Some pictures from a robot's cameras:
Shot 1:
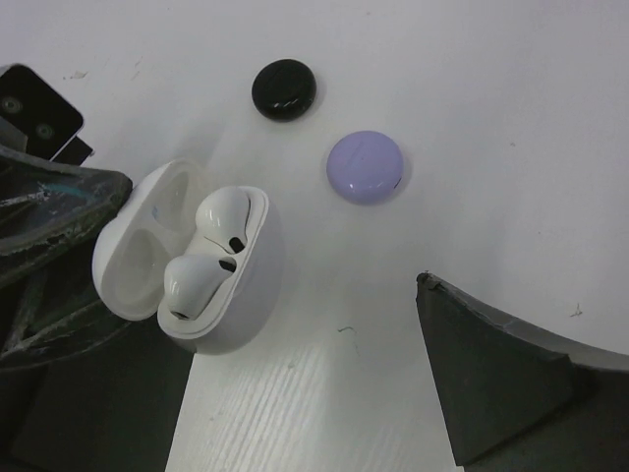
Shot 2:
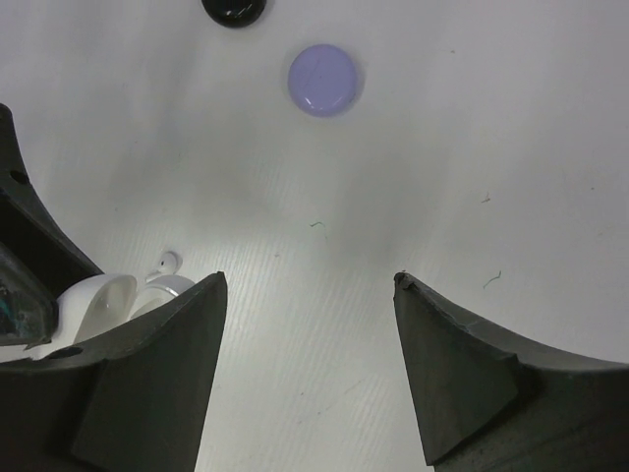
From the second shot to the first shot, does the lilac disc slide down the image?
yes
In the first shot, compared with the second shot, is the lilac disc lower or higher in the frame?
lower
